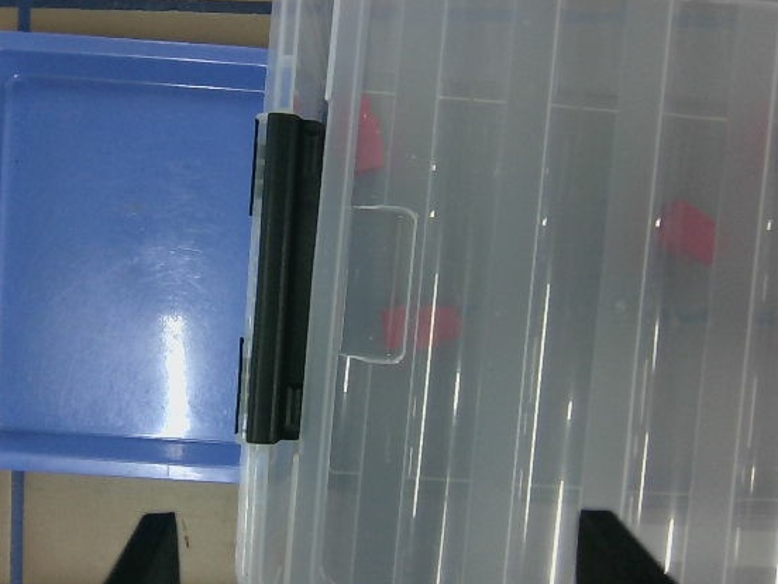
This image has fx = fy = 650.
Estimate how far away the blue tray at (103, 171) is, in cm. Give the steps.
Physical size ≈ 33.2 cm
Opposite edges: (84, 472), (113, 40)
Size in pixels = √((113 − 84)² + (472 − 40)²) = 433 px
Depth = focal length × physical size / size in pixels = 650 × 33.2 / 433 = 49.8 cm
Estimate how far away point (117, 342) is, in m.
0.521
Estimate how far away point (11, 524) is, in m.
0.525
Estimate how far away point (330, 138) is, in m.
0.361
